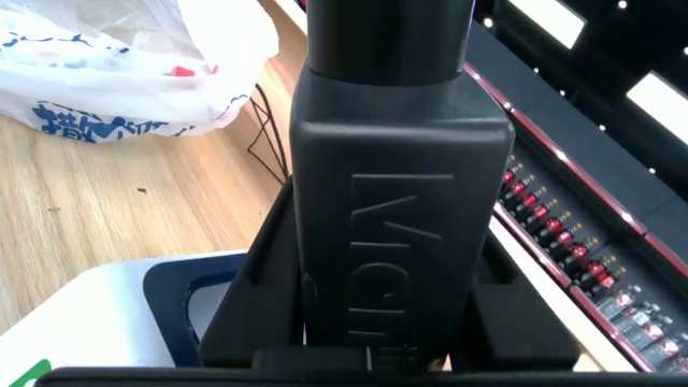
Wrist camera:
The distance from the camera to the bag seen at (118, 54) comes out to 7 inches.
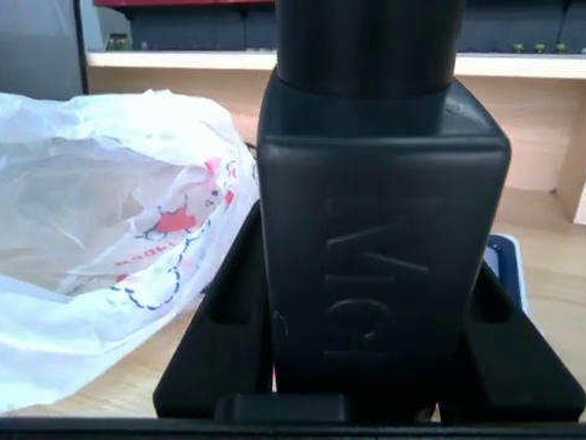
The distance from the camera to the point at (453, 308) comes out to 3 inches.
